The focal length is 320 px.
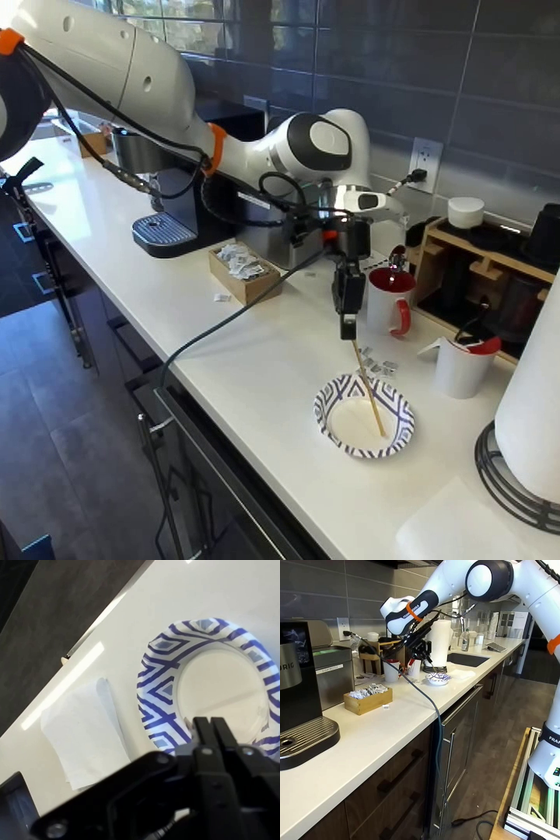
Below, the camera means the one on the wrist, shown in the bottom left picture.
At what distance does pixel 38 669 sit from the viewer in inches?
84.49

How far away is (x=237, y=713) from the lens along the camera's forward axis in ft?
0.94

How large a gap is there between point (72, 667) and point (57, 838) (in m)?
0.39

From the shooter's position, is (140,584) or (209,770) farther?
(140,584)

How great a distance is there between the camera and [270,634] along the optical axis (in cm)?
25.6

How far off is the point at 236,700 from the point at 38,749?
420 mm

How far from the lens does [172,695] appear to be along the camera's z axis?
0.33 meters

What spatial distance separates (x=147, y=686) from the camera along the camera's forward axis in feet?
1.05

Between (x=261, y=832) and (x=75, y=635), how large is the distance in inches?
71.22

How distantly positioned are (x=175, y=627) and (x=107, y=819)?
211mm

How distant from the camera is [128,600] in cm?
35.8

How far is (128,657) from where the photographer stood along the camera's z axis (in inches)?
14.76

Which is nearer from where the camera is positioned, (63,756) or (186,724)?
(186,724)

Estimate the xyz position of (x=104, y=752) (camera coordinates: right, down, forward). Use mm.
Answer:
(-49, 73, 436)

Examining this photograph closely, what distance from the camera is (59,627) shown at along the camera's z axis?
190.0 cm

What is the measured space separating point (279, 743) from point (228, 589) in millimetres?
138

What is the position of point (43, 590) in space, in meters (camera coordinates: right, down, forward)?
(-0.578, -0.657, 1.934)

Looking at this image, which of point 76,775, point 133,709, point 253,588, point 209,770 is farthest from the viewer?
point 76,775

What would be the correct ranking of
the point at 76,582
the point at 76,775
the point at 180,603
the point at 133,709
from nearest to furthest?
the point at 180,603, the point at 133,709, the point at 76,775, the point at 76,582

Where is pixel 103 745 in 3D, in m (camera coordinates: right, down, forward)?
(-0.050, 0.062, 0.432)

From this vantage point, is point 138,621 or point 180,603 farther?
point 138,621

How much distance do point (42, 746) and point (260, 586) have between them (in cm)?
45.6

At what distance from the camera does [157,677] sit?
31.9 centimetres
